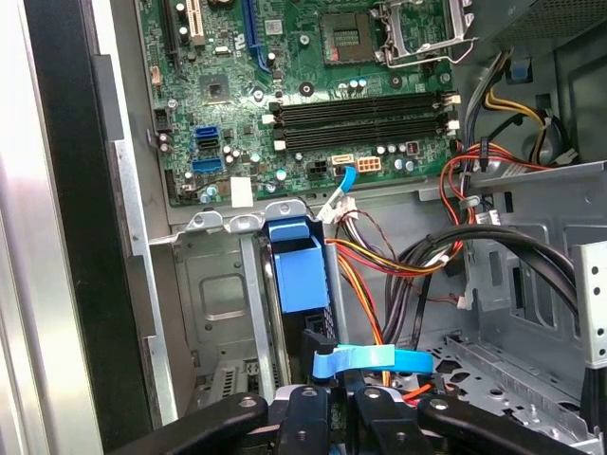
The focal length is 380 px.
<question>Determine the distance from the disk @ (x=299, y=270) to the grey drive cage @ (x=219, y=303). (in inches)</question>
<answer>Close to 6.8 in.</answer>
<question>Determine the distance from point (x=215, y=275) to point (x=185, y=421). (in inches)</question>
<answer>Close to 8.8 in.</answer>
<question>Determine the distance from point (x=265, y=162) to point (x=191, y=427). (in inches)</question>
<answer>Close to 9.2 in.</answer>
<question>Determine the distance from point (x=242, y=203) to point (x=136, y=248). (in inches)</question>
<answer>Close to 4.2 in.</answer>
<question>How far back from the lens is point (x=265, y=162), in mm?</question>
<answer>It's roughly 303 mm from the lens.</answer>
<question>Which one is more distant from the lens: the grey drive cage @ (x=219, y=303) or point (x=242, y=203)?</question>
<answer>The grey drive cage @ (x=219, y=303), I'd say.</answer>
